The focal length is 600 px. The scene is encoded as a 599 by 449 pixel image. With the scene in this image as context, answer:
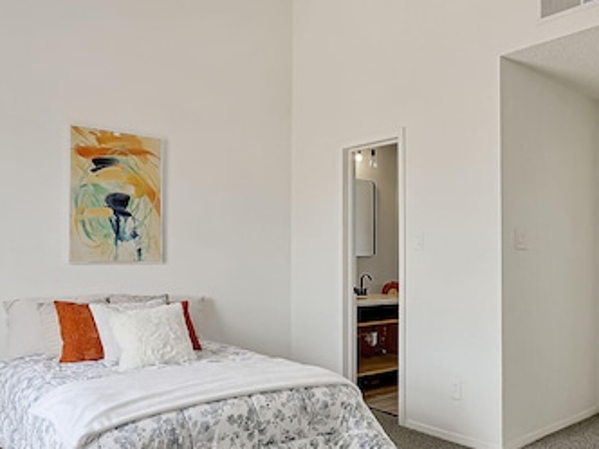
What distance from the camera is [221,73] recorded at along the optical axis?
497 cm

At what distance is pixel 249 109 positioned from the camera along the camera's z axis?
5.08 m

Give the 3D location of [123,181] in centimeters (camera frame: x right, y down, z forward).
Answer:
(-120, -29, 450)

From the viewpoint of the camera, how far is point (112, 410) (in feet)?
8.36

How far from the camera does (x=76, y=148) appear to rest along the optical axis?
433 centimetres

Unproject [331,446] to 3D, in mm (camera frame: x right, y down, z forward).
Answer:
(157, 1079, 2885)

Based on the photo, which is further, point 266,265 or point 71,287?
point 266,265

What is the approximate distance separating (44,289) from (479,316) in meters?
2.79

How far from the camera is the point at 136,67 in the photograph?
4.62 m

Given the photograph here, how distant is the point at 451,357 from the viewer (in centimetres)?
371

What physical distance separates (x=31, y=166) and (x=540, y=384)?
354 cm

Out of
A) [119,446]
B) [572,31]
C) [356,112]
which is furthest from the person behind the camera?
[356,112]

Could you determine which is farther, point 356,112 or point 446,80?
point 356,112

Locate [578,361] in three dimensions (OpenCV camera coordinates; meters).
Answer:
(1.96, 0.96, 3.97)

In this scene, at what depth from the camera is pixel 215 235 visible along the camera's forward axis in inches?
192

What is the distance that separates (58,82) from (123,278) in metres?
1.36

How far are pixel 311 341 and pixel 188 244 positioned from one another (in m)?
1.23

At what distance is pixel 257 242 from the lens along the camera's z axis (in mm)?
5044

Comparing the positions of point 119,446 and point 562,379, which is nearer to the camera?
point 119,446

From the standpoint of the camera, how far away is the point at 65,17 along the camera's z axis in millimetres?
4363

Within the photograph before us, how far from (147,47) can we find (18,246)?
5.42 feet

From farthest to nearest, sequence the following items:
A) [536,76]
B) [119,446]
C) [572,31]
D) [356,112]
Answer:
[356,112] > [536,76] > [572,31] > [119,446]

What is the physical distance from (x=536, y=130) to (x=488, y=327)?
1283mm
